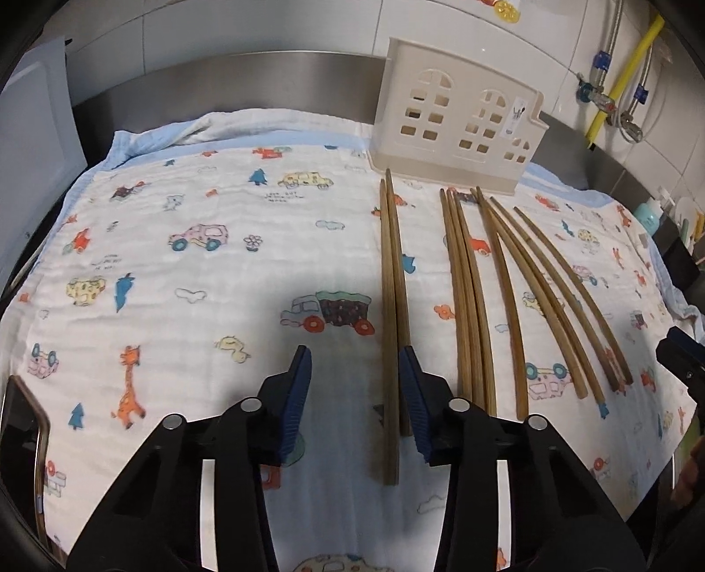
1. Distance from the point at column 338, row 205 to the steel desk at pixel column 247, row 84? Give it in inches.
Around 8.9 inches
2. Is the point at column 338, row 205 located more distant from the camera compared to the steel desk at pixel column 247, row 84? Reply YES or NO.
NO
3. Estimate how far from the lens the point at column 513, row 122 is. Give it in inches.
Around 8.1 inches
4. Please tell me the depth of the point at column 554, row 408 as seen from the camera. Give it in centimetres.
Around 13.2 centimetres
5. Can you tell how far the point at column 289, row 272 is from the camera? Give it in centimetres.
Around 17.0 centimetres
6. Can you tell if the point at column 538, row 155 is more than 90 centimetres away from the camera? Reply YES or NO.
NO
